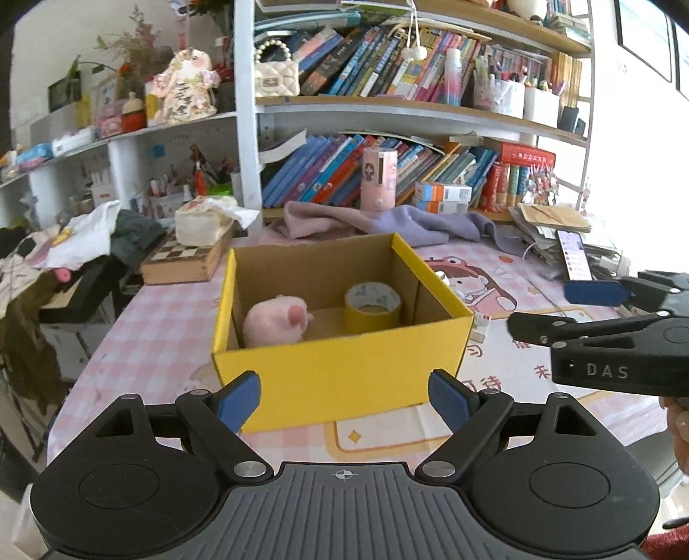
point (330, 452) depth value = 29 cm
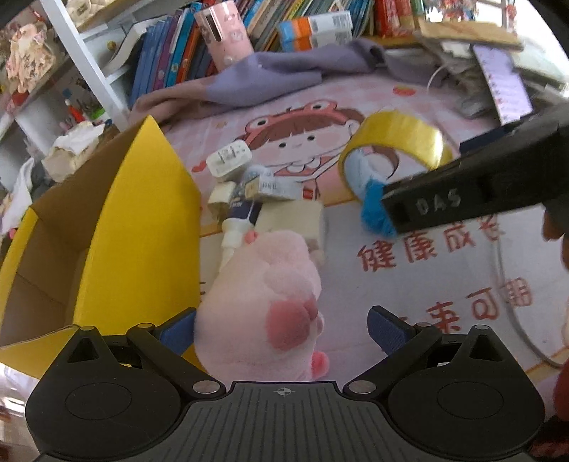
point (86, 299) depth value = 10 cm
